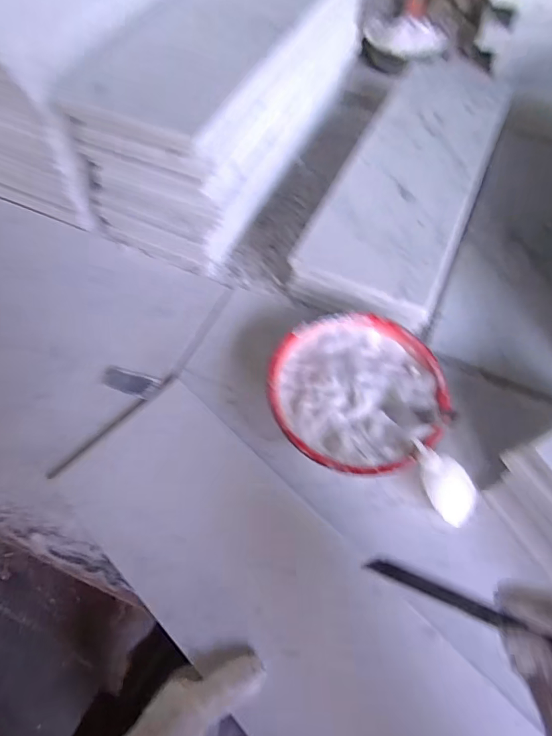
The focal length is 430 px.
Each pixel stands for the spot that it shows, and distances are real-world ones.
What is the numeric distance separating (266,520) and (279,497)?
0.91 inches

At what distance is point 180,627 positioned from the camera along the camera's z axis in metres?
0.340

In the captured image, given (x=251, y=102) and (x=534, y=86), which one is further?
(x=534, y=86)

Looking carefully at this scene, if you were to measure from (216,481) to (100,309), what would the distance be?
0.247 meters

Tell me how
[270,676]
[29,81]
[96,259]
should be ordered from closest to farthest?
[270,676] < [29,81] < [96,259]

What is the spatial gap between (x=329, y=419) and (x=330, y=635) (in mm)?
176

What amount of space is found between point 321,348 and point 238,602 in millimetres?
244

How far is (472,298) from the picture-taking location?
1.732 ft

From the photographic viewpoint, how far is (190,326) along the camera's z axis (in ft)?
1.626

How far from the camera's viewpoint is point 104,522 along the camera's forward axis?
380mm

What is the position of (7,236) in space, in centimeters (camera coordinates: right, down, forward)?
(-35.6, -17.4, 56.6)

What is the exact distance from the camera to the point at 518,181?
61.1 cm

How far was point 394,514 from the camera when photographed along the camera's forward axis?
39.6 centimetres

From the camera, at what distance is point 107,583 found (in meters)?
0.378

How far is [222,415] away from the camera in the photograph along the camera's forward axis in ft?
1.418

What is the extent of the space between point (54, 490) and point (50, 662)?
0.914 meters

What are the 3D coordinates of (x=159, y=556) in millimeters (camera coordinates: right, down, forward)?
(-100, 162, 366)

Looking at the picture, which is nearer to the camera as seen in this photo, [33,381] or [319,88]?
[33,381]

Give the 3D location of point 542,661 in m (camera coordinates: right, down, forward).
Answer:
(0.121, 0.134, 0.194)

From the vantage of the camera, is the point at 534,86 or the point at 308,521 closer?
the point at 308,521

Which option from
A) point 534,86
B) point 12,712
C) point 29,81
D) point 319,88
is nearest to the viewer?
point 29,81

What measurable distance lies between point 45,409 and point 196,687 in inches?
11.24

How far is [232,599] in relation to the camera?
35.4cm
